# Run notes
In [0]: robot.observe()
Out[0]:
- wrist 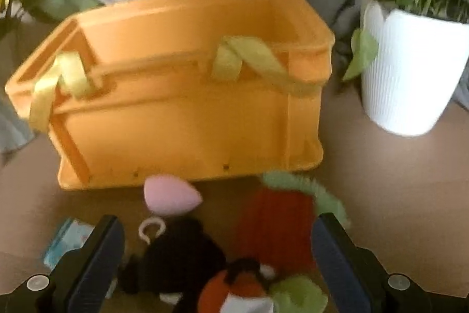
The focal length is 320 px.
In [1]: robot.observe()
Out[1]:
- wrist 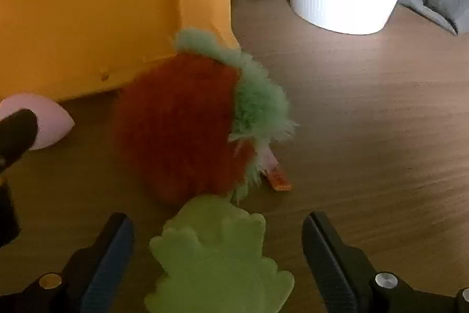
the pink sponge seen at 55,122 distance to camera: 18.3 cm
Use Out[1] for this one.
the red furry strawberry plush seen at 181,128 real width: 7.7 cm
